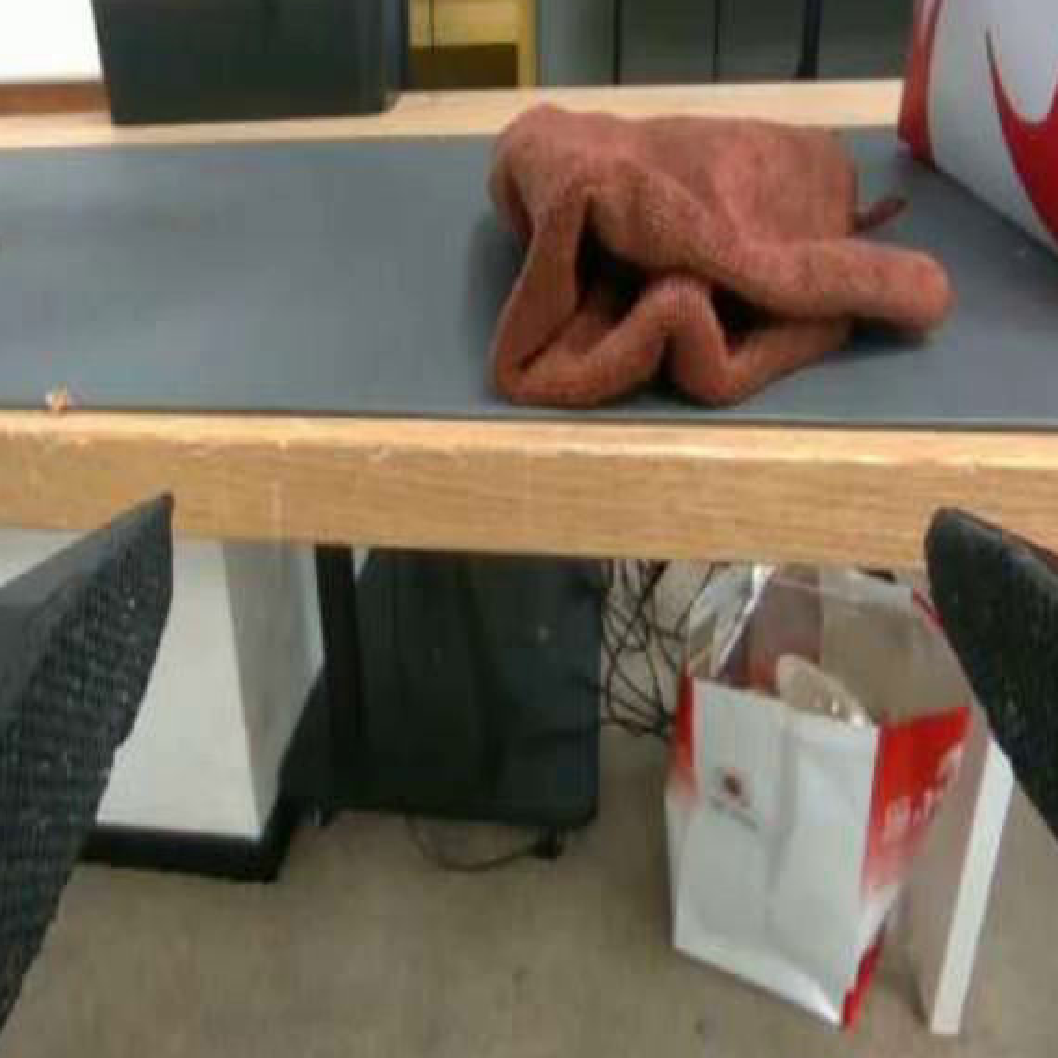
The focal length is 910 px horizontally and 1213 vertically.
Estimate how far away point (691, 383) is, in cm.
22.1
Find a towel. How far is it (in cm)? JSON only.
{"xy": [693, 253], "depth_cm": 21.4}
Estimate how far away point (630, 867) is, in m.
1.21
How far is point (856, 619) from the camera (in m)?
1.12
